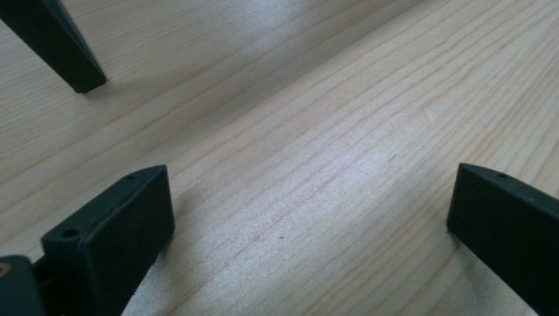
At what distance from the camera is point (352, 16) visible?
0.177 meters

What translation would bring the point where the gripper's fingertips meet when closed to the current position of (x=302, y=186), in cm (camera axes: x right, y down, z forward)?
(0.0, 0.5, 1.2)

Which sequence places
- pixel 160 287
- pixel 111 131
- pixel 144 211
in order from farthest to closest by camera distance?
pixel 111 131 → pixel 160 287 → pixel 144 211

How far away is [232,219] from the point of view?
0.119 m

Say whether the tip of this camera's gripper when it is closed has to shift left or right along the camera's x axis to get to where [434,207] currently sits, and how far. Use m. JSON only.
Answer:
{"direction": "right", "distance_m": 0.056}

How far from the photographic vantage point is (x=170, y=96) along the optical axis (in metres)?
0.149

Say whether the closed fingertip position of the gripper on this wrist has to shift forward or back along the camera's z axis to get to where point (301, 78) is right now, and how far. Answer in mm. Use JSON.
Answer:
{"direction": "forward", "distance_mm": 41}

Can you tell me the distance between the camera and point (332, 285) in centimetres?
10.7

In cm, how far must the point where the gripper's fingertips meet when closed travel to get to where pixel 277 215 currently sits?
2.0

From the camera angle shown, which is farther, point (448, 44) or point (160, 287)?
point (448, 44)

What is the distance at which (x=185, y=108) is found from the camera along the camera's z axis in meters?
0.146

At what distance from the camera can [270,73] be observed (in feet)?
0.513

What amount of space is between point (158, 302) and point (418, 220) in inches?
4.20

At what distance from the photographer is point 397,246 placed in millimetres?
113

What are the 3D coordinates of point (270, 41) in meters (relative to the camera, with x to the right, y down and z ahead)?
(-0.005, -0.069, 0.168)

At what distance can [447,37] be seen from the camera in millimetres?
168

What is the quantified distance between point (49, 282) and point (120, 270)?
1.4 cm

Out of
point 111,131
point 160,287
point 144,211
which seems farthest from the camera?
point 111,131

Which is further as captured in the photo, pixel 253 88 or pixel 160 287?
pixel 253 88

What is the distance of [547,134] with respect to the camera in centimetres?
13.6

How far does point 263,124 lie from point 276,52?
50mm

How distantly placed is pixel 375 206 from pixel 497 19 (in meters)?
0.151

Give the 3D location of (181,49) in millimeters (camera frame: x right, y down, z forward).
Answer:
(-57, -63, 166)

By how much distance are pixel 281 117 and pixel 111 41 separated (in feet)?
0.380

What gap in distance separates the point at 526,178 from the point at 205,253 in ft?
0.470

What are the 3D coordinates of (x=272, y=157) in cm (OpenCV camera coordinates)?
(-0.3, 0.0, 13.2)
